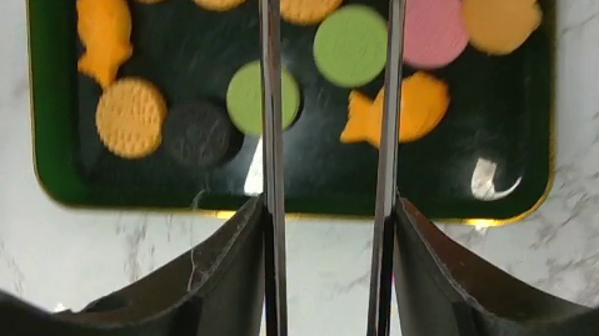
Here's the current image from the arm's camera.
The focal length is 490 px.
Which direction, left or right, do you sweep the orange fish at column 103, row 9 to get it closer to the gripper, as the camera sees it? Right.
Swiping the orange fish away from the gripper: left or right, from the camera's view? Left.
